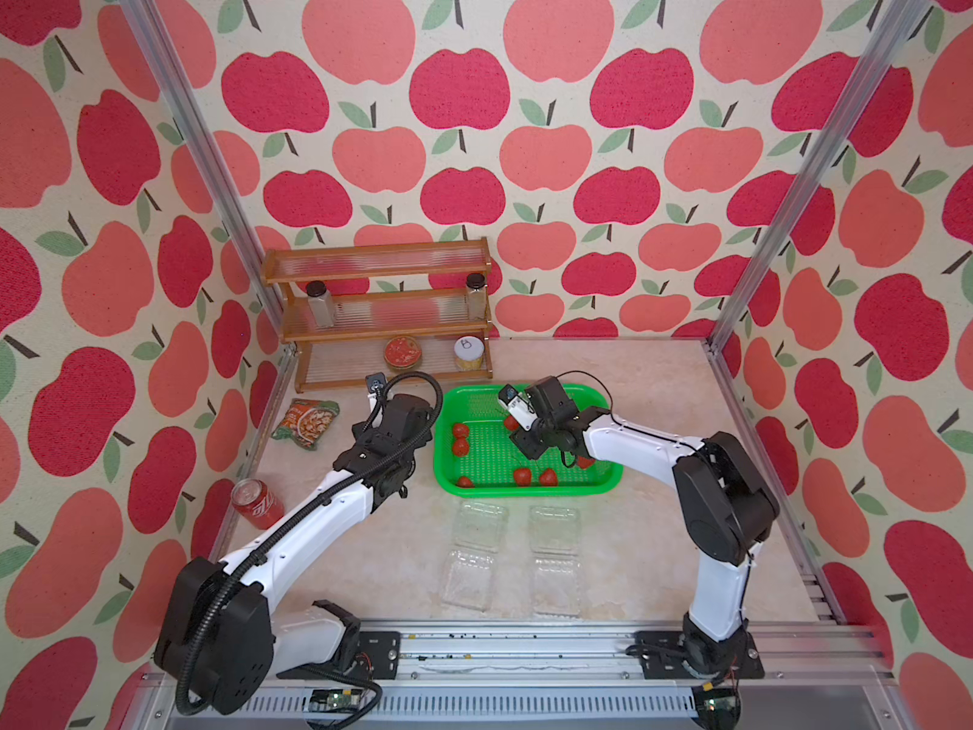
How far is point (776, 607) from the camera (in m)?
0.811
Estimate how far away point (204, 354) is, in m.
0.895
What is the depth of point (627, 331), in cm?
125.2
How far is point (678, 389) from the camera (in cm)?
112.9
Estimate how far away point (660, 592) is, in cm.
82.4
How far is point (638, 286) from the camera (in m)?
1.154
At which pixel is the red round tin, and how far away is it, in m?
(401, 354), 1.140 m
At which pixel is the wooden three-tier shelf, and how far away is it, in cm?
(385, 312), 118.4 cm
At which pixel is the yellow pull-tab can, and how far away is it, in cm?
(469, 351), 112.5 cm
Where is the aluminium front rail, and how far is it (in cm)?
(521, 676), 74.3 cm
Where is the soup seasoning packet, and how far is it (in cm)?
(306, 421), 104.2 cm
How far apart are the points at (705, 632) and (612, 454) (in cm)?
28.8
